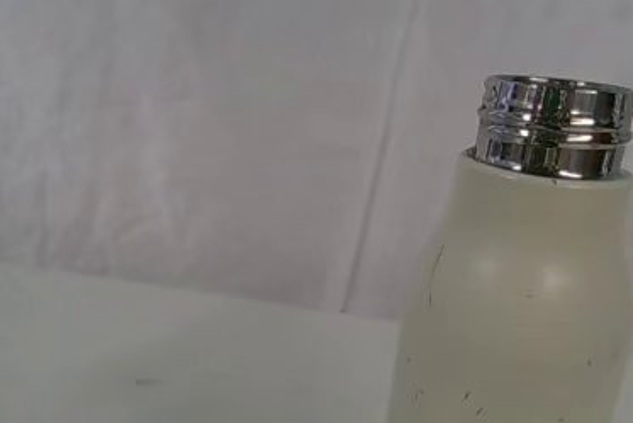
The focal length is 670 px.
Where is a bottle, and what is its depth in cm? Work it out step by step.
Location: (515, 330)
Endpoints: (397, 345), (620, 382)
Apparent span = √((620 - 397)² + (382 - 345)²) = 226 px
True span ≈ 6.4 cm
Depth = focal length × true span / apparent span = 670 × 6.4 / 226 = 19.0 cm
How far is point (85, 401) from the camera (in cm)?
43.0
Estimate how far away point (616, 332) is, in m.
0.182
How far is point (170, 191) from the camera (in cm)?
64.0
